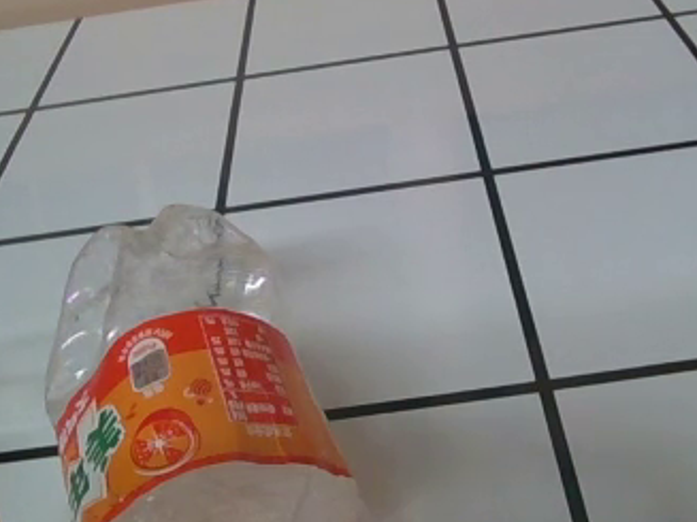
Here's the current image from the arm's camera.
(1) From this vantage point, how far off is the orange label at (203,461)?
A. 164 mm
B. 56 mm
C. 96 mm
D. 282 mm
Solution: A
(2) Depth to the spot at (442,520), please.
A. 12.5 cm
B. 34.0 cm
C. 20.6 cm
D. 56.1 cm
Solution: C
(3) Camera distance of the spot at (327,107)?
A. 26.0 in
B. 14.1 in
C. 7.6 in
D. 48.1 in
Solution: B
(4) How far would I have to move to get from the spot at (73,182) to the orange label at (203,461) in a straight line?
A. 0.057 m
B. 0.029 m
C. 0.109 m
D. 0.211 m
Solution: D
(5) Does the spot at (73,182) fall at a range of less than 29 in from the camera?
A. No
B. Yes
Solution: B
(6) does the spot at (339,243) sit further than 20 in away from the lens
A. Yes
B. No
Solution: B
